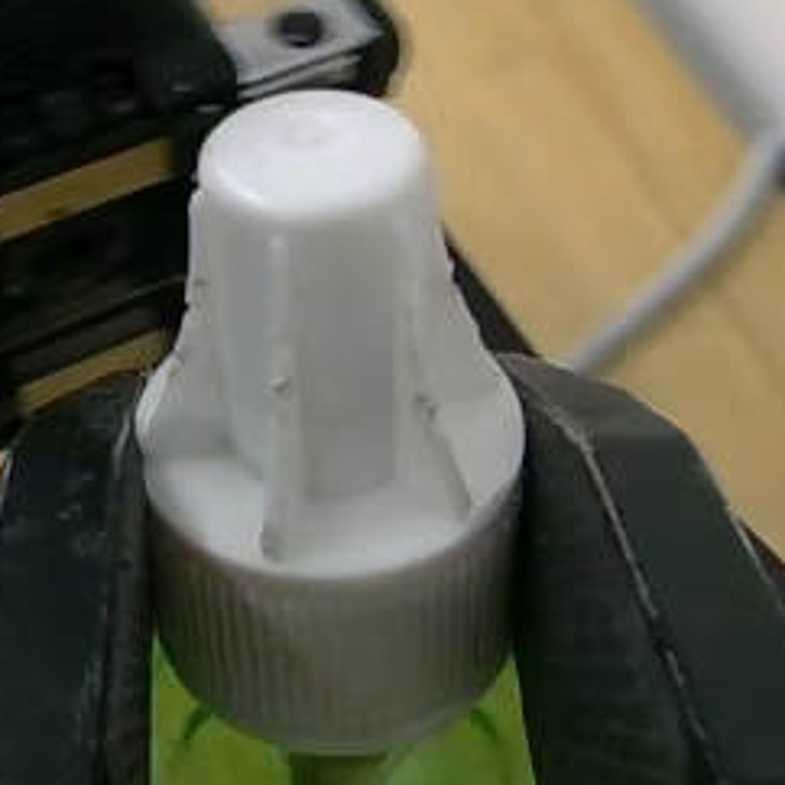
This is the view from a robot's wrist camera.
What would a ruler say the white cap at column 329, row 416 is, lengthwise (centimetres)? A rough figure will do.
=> 4
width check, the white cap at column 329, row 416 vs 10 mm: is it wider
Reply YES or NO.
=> YES
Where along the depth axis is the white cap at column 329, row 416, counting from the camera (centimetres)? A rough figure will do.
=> 8
